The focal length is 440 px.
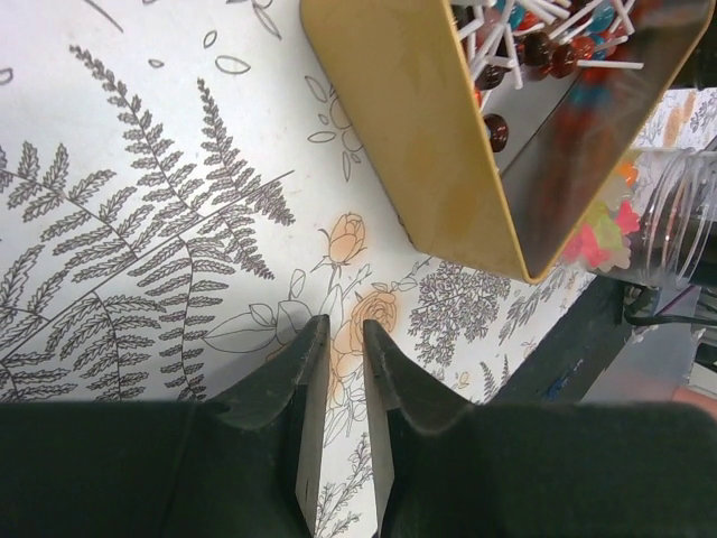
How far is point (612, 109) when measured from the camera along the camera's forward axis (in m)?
0.21

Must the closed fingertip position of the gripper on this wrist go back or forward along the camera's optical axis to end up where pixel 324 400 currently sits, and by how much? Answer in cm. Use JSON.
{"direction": "back", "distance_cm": 2.3}

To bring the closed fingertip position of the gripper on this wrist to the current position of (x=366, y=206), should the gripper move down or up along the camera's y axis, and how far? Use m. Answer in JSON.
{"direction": "up", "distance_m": 0.042}

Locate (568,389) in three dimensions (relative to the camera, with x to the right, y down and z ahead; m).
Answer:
(0.184, 0.098, 0.366)

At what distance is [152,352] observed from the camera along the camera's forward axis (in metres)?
0.12

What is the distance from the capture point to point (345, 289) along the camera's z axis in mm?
166

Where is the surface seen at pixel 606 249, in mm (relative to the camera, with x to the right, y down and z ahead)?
(152, -14, 257)

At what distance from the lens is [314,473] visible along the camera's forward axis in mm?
101

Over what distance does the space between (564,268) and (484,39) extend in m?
0.19

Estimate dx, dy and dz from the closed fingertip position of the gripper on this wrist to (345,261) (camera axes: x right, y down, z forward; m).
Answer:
(0.000, -0.022, 0.013)

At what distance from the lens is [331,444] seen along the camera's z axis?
183mm

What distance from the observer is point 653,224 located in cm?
24.1

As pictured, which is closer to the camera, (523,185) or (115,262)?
(115,262)

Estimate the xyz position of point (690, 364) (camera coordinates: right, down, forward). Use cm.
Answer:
(61.2, 16.5, 77.9)

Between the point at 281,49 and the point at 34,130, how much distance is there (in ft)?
0.22

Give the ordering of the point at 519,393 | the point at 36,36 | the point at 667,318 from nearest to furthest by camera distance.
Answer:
the point at 36,36, the point at 519,393, the point at 667,318

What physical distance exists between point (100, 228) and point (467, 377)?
0.20 meters

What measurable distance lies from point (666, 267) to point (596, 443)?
274mm

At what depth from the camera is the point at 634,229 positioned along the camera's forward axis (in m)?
0.24

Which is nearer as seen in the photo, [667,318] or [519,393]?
[519,393]

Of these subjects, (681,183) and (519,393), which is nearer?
(681,183)

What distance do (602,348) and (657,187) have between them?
0.680 ft

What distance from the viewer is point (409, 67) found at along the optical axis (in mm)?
113

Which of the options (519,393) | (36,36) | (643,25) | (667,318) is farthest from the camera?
(667,318)

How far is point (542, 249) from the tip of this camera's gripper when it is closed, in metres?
0.08

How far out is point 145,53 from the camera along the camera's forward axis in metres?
0.10

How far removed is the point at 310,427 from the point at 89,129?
8.3 centimetres
